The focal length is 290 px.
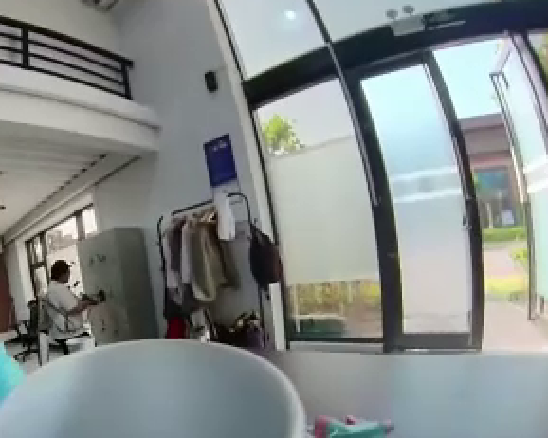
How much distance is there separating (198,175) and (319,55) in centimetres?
162.2

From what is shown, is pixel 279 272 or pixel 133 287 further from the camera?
pixel 133 287

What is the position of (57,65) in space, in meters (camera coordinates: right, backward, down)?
(-2.038, -2.398, -1.804)

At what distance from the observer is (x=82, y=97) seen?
223.8 centimetres

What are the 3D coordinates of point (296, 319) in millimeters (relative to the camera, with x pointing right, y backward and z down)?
(261, -2828, 967)

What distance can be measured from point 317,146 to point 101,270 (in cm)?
269.9

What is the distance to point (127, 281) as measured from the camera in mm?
2862

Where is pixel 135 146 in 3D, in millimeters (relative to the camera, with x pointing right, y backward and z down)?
(-1407, -2882, -841)

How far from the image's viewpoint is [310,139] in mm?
2846

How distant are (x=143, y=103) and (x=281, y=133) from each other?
170.1cm

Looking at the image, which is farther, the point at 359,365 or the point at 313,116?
the point at 313,116

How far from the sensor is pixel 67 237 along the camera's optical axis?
4318mm

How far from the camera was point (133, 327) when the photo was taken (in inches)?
109.47

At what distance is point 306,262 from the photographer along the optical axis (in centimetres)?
282.0

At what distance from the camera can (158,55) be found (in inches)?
124.68

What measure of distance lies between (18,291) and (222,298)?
505.1 centimetres

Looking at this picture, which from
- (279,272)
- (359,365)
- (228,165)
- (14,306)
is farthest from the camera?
(14,306)

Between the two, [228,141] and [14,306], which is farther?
[14,306]

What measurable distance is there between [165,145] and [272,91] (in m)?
1.237

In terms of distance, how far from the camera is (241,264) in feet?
8.696

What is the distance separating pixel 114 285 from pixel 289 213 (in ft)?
6.775

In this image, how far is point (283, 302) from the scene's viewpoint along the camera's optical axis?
2.824 metres

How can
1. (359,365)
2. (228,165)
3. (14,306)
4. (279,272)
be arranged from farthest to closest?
(14,306)
(228,165)
(279,272)
(359,365)
